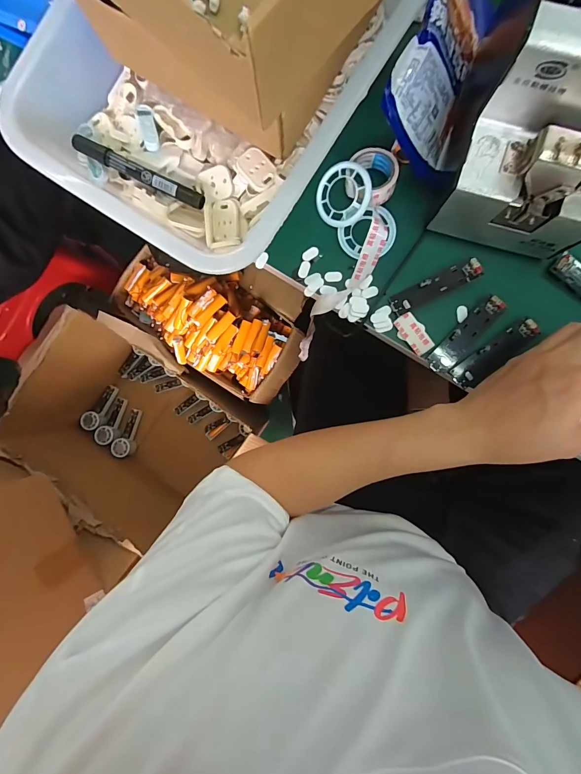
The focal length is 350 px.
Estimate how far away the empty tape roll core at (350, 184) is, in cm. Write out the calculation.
Opposite edges: (343, 161), (343, 228)
True span ≈ 6.7 cm
Apparent span = 228 − 161 = 67 px
Depth = focal length × true span ÷ apparent span = 350 × 6.7 ÷ 67 = 35.0 cm
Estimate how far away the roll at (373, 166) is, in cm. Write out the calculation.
Opposite edges: (372, 147), (372, 207)
True span ≈ 6.0 cm
Apparent span = 207 − 147 = 60 px
Depth = focal length × true span ÷ apparent span = 350 × 6.0 ÷ 60 = 35.0 cm
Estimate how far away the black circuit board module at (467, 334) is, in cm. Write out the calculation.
Opposite edges: (500, 299), (433, 370)
True span ≈ 9.9 cm
Apparent span = √((500 − 433)² + (370 − 299)²) = 98 px
Depth = focal length × true span ÷ apparent span = 350 × 9.9 ÷ 98 = 35.4 cm
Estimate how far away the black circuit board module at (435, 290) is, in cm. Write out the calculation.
Opposite edges: (391, 310), (481, 263)
True span ≈ 10.2 cm
Apparent span = √((481 − 391)² + (310 − 263)²) = 102 px
Depth = focal length × true span ÷ apparent span = 350 × 10.2 ÷ 102 = 35.0 cm
